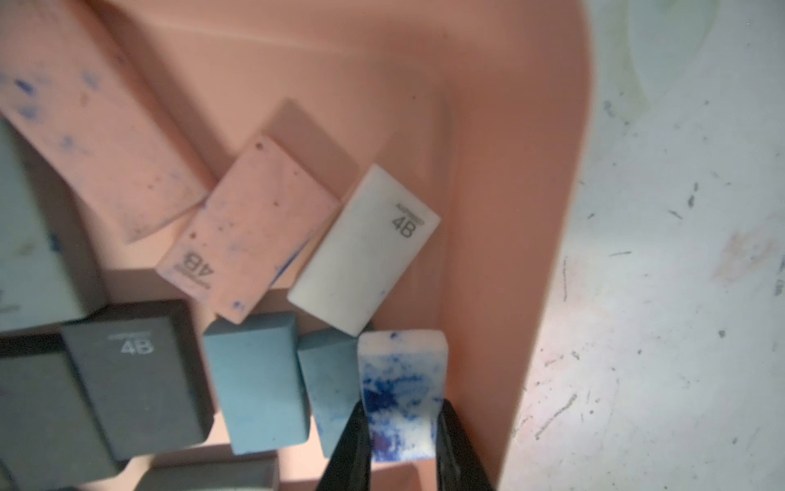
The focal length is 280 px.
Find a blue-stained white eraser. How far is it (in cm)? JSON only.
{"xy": [402, 359], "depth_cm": 7.4}
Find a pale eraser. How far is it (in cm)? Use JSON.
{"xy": [77, 99], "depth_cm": 6.2}
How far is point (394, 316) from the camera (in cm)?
10.1
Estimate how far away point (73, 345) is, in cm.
7.2
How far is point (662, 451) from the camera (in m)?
0.16
